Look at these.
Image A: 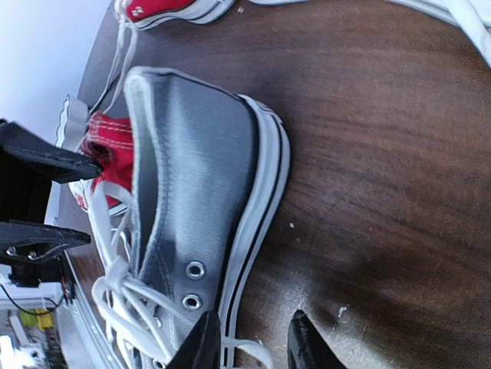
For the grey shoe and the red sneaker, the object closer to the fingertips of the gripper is the grey shoe.
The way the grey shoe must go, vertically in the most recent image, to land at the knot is down.
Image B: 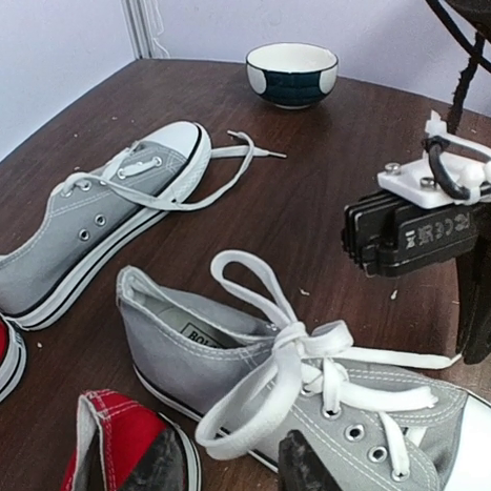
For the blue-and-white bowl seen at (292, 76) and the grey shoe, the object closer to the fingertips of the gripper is the grey shoe.
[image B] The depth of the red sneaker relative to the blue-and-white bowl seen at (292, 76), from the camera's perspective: closer.
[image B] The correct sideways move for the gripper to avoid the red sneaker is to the right.
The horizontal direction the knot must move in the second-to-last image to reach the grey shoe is right.
